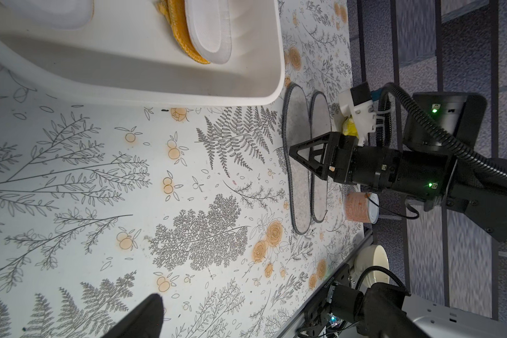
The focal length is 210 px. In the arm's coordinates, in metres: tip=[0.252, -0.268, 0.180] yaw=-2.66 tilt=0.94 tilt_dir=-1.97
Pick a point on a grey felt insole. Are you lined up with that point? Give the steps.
Grey felt insole: at (296, 121)
Going straight down, the gripper lands at: (143, 248)
Offset right in the picture ≈ 0.251 m
Offset up in the picture ≈ 0.180 m
Picture right, in the arm's axes = (cos(yaw), sin(yaw)) = (cos(-2.66), sin(-2.66)) = (-0.886, -0.463)
Picture up, in the arm's axes = (-sin(yaw), cos(yaw)) = (0.463, -0.886)
Move = offset right × picture right + offset up × picture up = 0.251 × (-0.886, -0.463) + 0.180 × (0.463, -0.886) = (-0.139, -0.276) m
Goal = tip + move = (0.252, -0.268) + (-0.139, -0.276) = (0.113, -0.544) m
Length of the move = √((-0.139)² + (-0.276)²) = 0.309 m
Lined up (within 0.02 m)? 0.309 ≥ 0.02, so no
